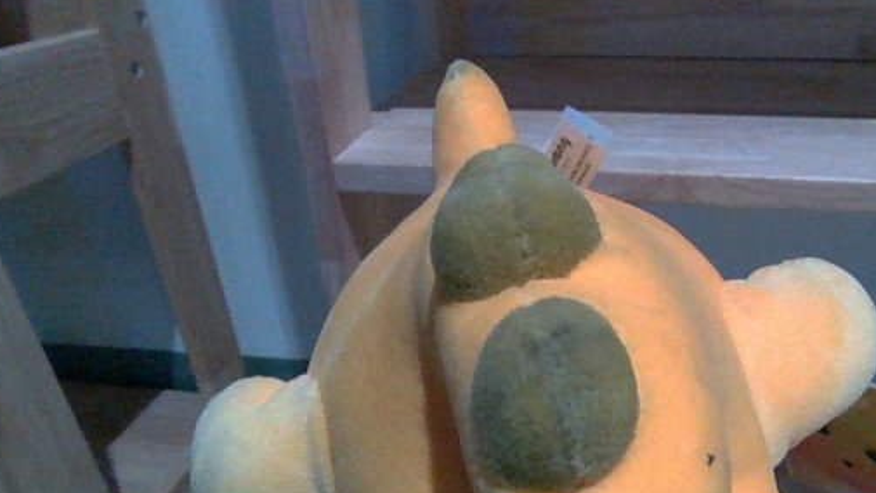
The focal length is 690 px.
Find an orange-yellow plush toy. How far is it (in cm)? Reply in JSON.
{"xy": [564, 426], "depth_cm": 6.3}
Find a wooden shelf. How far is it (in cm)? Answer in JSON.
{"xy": [842, 164], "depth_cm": 35.9}
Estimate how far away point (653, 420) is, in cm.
7.0
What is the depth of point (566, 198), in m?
0.076
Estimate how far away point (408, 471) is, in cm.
11.6
